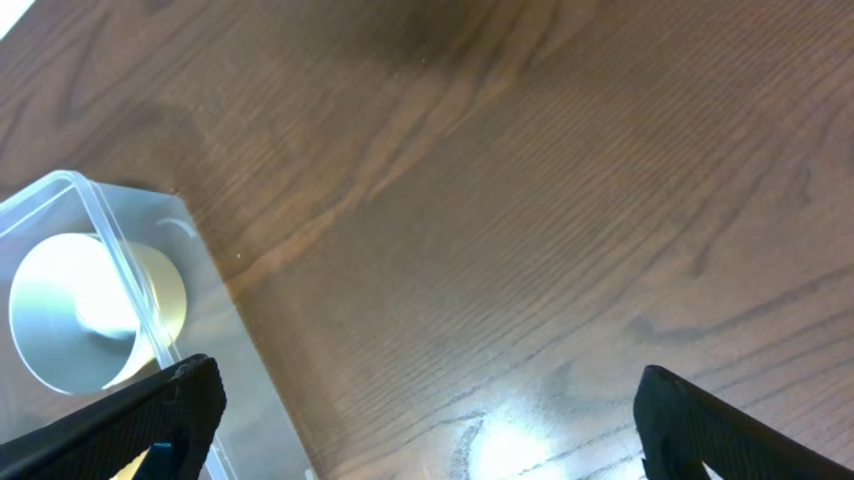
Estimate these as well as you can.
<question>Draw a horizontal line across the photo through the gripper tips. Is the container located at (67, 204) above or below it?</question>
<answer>Above.</answer>
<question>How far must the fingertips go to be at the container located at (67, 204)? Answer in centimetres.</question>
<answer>33.2 cm.</answer>
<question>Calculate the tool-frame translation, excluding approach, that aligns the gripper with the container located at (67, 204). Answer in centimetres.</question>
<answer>Left by 25.4 cm / down by 3.3 cm.</answer>
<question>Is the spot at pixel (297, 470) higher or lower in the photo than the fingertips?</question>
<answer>Lower.</answer>
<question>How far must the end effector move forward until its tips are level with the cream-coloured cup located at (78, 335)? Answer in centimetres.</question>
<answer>21.7 cm.</answer>
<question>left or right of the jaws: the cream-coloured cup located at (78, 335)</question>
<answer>Left.</answer>
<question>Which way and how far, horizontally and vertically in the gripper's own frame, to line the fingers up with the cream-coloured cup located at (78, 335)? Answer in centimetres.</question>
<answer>Left by 28.8 cm / down by 15.0 cm.</answer>
